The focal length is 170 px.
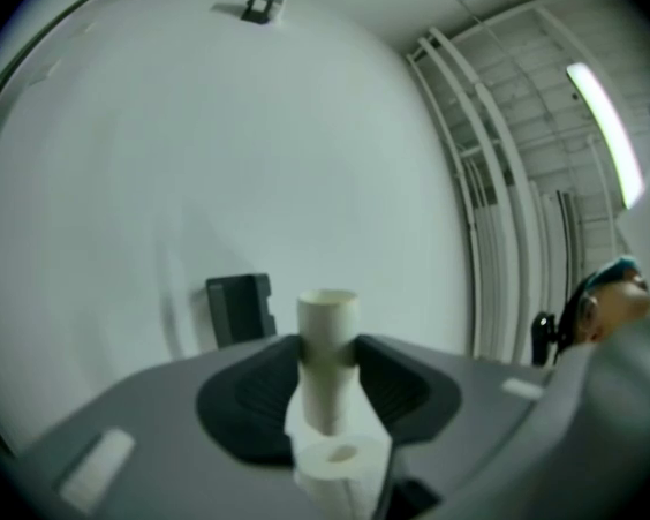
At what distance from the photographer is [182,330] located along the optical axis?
259mm

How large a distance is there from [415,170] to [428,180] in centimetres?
15.0

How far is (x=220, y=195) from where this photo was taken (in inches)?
12.18

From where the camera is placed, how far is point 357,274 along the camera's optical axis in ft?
1.60

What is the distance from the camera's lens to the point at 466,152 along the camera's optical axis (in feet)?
3.52

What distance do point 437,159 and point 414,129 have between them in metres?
0.32

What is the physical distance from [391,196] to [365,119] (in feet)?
1.19

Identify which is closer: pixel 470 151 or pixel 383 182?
pixel 383 182

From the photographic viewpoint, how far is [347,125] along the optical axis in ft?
1.73

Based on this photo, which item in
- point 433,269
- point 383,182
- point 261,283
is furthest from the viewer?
point 433,269

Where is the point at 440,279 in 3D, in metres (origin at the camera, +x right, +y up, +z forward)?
(0.611, -0.110, 0.818)

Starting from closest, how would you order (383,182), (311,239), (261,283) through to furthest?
1. (261,283)
2. (311,239)
3. (383,182)

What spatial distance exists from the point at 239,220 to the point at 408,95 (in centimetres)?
171.2

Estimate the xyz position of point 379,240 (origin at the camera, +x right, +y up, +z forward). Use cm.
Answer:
(18.1, 6.4, 55.5)

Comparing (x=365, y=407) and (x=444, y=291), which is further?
(x=444, y=291)

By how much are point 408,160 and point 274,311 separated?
0.91 meters

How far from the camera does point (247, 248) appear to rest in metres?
0.33

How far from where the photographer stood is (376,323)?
1.690 feet

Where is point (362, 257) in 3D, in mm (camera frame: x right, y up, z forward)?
(110, 6, 503)

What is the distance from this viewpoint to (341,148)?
49.8 centimetres

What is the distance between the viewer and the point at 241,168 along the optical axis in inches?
13.07

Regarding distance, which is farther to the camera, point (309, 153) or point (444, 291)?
point (444, 291)

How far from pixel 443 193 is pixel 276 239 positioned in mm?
1177
